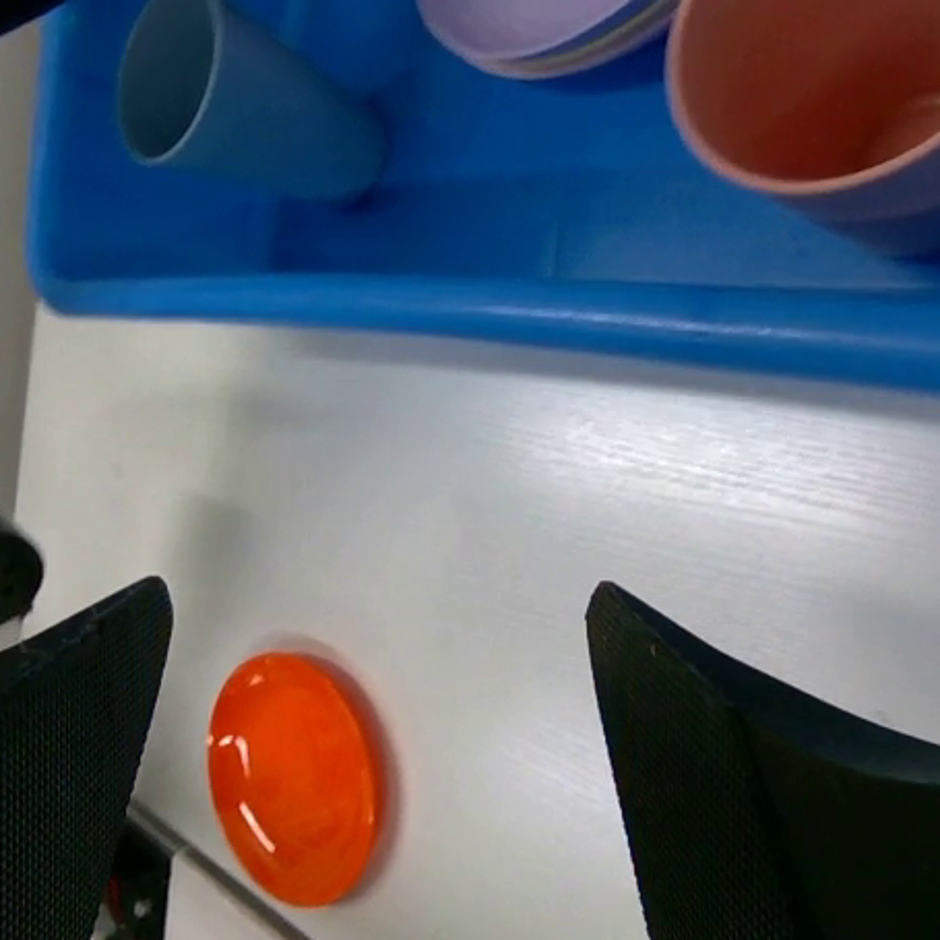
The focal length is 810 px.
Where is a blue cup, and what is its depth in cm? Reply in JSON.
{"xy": [217, 102], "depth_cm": 36.9}
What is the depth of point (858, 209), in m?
0.216
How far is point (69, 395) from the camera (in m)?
0.714
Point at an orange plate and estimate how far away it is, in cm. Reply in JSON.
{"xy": [292, 744], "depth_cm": 50.2}
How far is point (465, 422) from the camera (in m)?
0.430
